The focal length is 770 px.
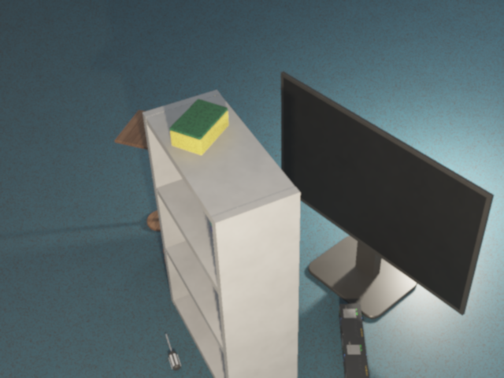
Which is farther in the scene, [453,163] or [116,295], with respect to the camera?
[453,163]

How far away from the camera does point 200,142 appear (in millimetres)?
1314

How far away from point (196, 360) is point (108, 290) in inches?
11.73

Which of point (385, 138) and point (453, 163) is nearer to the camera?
point (385, 138)

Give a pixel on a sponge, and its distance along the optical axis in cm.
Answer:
(199,127), 132.9 cm

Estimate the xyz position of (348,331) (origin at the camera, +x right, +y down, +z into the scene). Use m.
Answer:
(0.208, 0.307, 1.669)

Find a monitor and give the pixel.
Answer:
[380, 205]

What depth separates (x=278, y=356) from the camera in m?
1.530

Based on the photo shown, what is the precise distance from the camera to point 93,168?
2154mm

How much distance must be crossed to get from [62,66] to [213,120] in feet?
4.427

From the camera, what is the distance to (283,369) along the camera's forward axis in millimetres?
1568

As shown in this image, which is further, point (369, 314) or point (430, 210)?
point (369, 314)

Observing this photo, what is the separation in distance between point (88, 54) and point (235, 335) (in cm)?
146.5

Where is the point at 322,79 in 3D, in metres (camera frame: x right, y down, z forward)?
(0.222, -0.347, 2.442)

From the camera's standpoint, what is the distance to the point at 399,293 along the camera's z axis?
1.779m

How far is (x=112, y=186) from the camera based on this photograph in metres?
2.096

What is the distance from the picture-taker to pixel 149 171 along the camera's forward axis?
7.013 ft

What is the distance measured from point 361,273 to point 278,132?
0.585m

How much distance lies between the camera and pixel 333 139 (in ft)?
5.428
